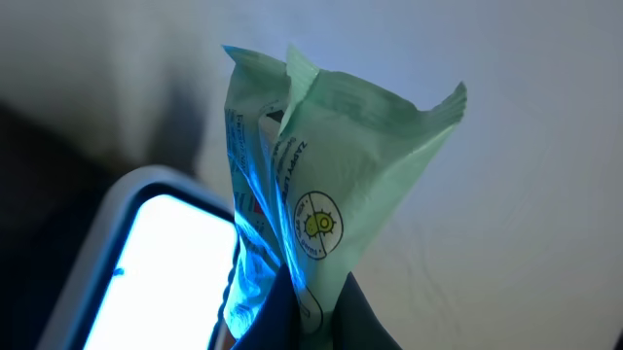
**Question:** Guess how far the point at (20, 267) is from the lens.
(1) 0.017 m
(2) 0.157 m
(3) 0.075 m
(4) 0.036 m
**Answer:** 2

**Question:** Guess how far the point at (514, 206) is from the lens.
(1) 0.177 m
(2) 0.276 m
(3) 0.113 m
**Answer:** 2

**Question:** Guess how far the point at (151, 15) is from the lens.
(1) 0.097 m
(2) 0.299 m
(3) 0.525 m
(4) 0.170 m
**Answer:** 4

**Question:** Guess how far the point at (35, 84) is from the lens.
(1) 0.174 m
(2) 0.090 m
**Answer:** 1

**Question:** Guess how far the point at (146, 37) is from the lens.
(1) 0.094 m
(2) 0.608 m
(3) 0.326 m
(4) 0.175 m
**Answer:** 4

